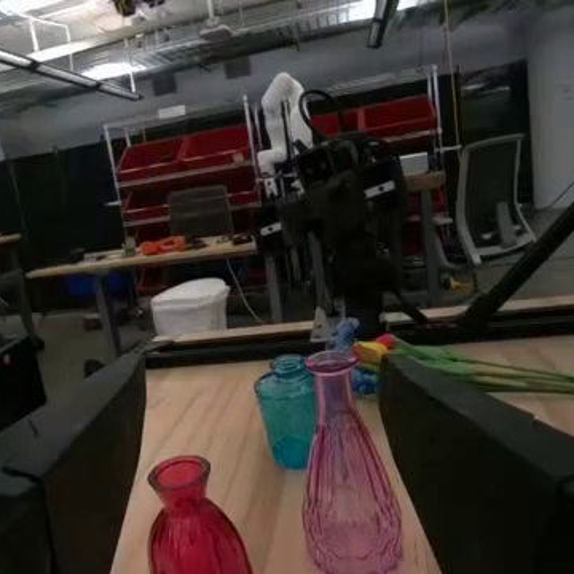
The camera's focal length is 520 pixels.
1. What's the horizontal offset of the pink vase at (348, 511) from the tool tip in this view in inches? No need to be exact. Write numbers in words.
right three inches
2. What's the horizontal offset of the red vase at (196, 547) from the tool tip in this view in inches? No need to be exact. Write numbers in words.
left one inch
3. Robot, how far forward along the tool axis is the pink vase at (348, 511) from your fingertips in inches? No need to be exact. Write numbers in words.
seven inches
